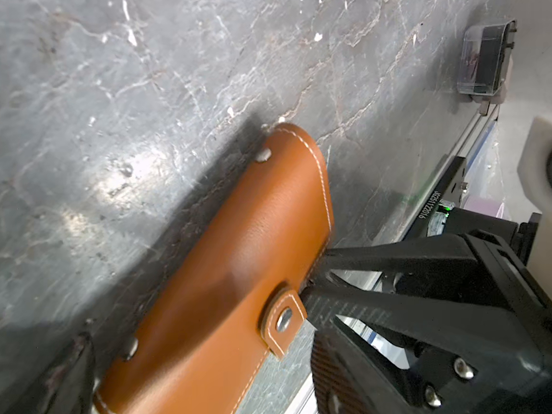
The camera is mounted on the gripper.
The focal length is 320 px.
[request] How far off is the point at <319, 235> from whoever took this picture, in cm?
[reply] 15 cm.
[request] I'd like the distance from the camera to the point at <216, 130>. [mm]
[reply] 111 mm.
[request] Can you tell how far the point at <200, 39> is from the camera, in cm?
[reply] 9 cm.
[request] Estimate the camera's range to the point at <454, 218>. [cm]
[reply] 35 cm.
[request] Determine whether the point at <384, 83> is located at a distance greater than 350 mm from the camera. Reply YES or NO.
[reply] NO.
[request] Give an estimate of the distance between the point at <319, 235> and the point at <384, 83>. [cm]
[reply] 11 cm.
